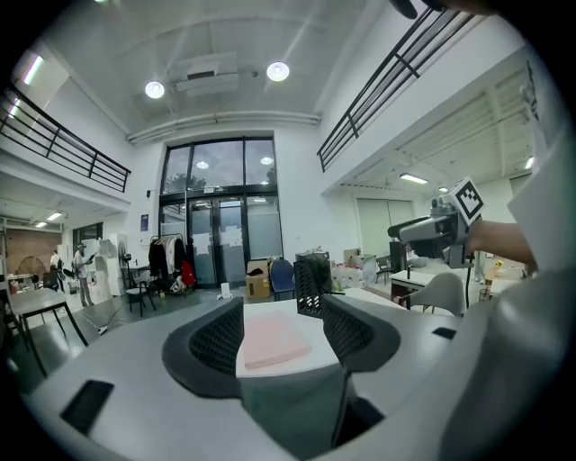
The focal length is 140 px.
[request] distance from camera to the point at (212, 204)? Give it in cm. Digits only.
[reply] 342.9
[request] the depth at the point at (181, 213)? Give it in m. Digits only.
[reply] 3.246
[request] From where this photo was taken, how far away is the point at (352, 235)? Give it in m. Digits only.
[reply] 3.754
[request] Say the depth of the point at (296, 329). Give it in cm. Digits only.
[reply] 55.0
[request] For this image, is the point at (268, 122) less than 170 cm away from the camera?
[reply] No
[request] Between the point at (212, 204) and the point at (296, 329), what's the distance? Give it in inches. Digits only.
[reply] 145.0
